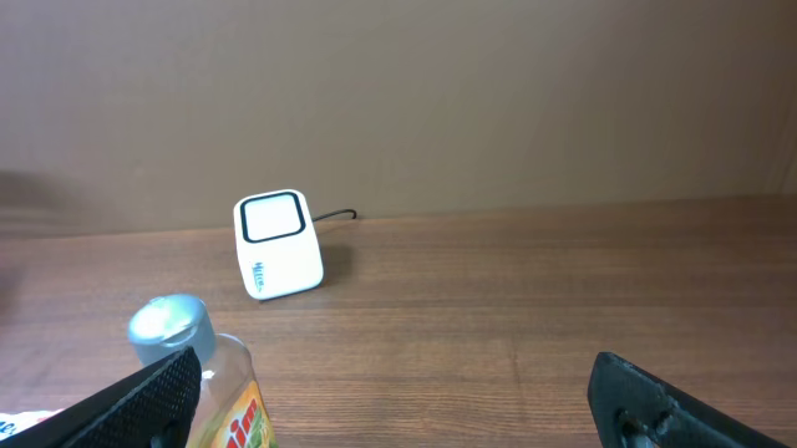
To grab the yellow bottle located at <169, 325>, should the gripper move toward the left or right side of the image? left
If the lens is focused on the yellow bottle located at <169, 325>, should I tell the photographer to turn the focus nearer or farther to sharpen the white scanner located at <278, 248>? farther
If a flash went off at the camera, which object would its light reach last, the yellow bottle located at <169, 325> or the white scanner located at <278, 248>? the white scanner
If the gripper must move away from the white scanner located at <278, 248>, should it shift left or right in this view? right
